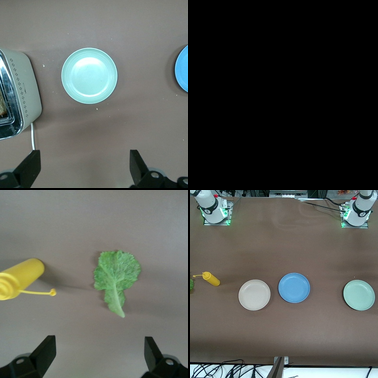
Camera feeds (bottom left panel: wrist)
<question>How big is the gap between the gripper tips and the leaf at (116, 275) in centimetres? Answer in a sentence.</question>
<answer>I estimate 23.2 centimeters.</answer>
